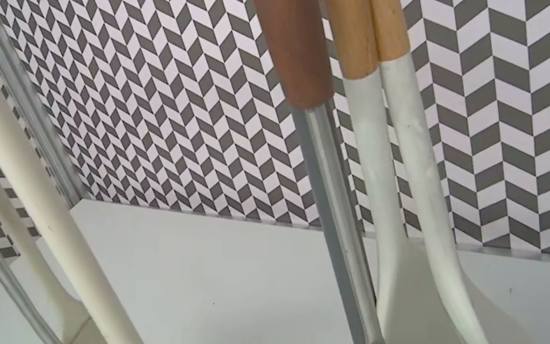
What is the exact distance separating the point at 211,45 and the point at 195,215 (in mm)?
256

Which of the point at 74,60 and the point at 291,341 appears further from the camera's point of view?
the point at 74,60

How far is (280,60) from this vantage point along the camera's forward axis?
17.7 centimetres

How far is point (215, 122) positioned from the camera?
56.4cm

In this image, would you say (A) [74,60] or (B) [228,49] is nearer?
(B) [228,49]

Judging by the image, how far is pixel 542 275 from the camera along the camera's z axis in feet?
1.56

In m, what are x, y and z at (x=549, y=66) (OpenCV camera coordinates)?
(0.199, -0.077, 0.391)

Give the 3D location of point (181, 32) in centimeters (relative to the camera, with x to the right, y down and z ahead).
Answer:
(-10.6, -14.7, 50.8)

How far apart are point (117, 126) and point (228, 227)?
8.41 inches

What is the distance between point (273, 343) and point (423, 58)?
0.28m

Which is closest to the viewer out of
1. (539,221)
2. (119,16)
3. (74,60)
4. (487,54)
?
(487,54)

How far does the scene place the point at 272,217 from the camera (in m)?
0.61

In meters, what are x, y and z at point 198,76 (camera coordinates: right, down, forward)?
(-0.090, -0.104, 0.535)

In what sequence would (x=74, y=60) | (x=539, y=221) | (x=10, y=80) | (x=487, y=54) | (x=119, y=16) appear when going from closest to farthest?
(x=487, y=54)
(x=539, y=221)
(x=119, y=16)
(x=74, y=60)
(x=10, y=80)

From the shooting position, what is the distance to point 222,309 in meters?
0.52

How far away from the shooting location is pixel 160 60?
54.7 centimetres

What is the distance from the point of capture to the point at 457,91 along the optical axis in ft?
1.41

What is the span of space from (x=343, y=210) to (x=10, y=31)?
67.2cm

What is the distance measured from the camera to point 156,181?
2.260 ft

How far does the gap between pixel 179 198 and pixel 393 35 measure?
531 millimetres

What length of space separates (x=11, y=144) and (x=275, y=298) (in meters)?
0.35

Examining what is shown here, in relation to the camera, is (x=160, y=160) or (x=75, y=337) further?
(x=160, y=160)

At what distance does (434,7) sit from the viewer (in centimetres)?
39.5
